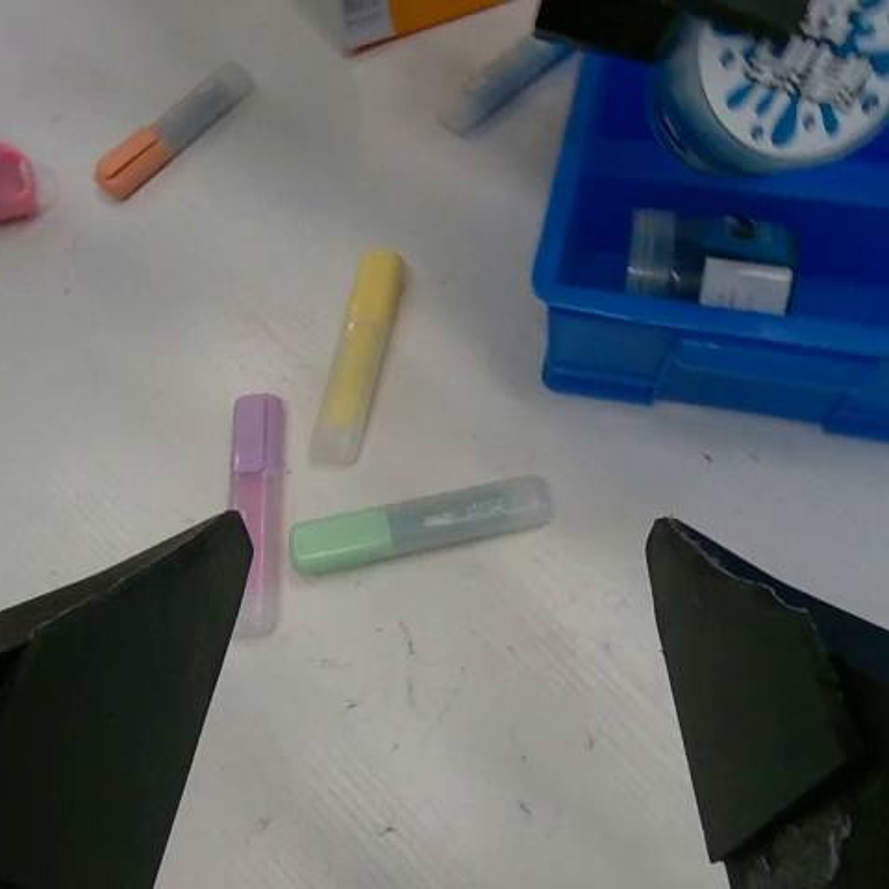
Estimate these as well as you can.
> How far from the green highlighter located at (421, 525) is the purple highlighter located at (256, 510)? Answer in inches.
3.1 inches
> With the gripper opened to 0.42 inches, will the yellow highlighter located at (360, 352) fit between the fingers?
No
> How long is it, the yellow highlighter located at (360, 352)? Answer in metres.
0.119 metres
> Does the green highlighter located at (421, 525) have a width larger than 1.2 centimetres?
Yes
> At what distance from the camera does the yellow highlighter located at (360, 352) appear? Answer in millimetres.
362 millimetres
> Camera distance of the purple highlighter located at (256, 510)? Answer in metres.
0.336 metres
